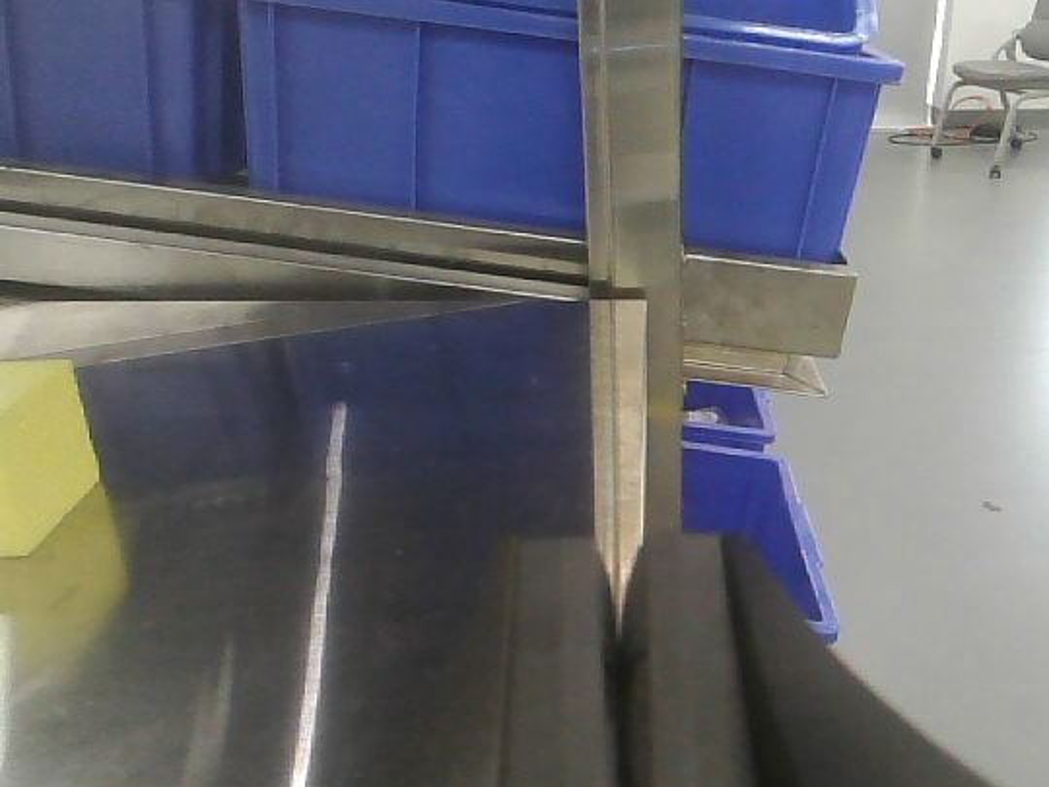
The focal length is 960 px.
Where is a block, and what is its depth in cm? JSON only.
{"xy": [39, 451], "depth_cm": 38.1}
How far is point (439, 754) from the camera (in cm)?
8.5
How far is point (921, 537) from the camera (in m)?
1.714
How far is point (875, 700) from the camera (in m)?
0.086
